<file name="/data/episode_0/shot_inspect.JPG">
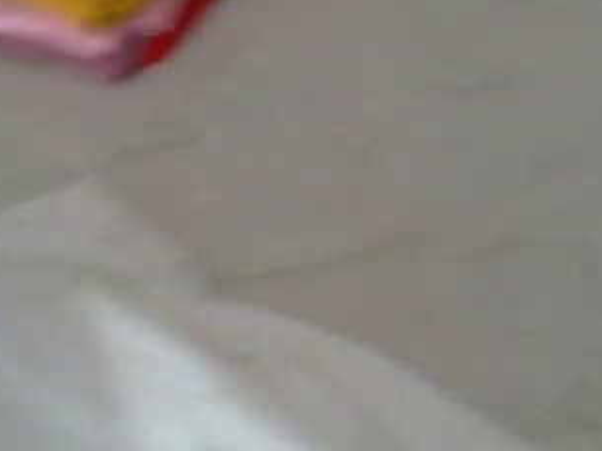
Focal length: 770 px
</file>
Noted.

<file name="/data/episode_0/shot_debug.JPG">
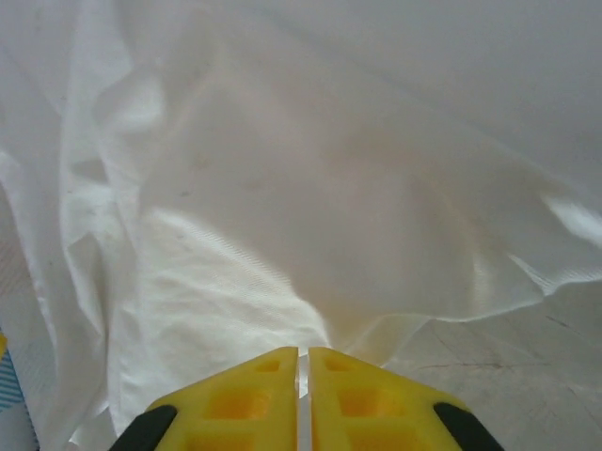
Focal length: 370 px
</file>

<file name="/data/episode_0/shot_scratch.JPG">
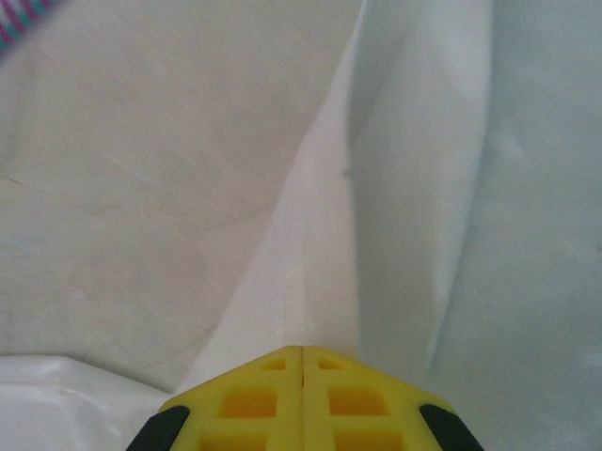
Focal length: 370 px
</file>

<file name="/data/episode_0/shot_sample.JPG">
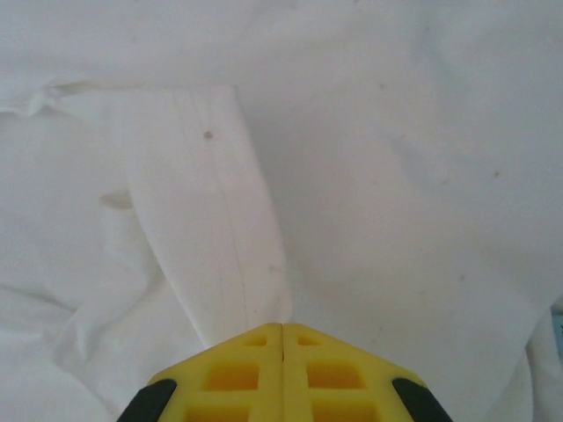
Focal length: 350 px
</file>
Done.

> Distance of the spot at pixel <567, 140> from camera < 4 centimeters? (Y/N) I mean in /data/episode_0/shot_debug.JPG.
N
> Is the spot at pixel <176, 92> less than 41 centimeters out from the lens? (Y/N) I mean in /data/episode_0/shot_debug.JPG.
Y
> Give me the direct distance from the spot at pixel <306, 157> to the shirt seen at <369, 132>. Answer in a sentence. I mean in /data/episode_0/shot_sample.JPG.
In the real scene, the spot at pixel <306, 157> and the shirt seen at <369, 132> are separated by 2.7 centimeters, point to point.
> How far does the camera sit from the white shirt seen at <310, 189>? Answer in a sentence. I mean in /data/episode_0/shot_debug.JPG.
The white shirt seen at <310, 189> has a depth from the camera of 14.5 centimeters.
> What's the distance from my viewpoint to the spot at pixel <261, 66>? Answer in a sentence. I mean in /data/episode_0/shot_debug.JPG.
The spot at pixel <261, 66> lies at roughly 14.1 centimeters from the camera.
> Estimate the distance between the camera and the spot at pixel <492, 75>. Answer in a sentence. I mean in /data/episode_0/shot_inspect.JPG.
The spot at pixel <492, 75> appears at a camera distance of 52.9 centimeters.
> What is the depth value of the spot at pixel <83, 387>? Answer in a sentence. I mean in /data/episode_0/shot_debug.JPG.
The z-distance from the camera to the spot at pixel <83, 387> is 35.1 centimeters.
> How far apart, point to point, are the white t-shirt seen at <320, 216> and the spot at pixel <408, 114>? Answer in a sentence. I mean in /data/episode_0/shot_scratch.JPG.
Measured point to point, the white t-shirt seen at <320, 216> and the spot at pixel <408, 114> are 3.8 centimeters apart.
